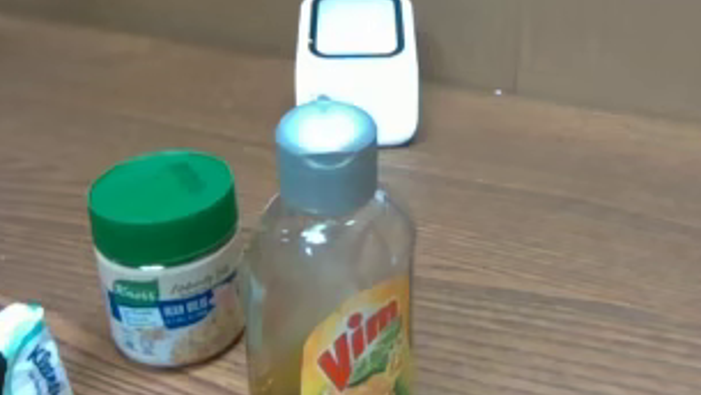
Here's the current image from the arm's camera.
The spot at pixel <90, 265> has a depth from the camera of 44.4 cm.
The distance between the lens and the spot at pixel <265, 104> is 63.6 cm.
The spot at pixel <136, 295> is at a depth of 34.6 cm.
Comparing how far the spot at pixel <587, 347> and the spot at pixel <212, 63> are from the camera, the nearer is the spot at pixel <587, 347>.
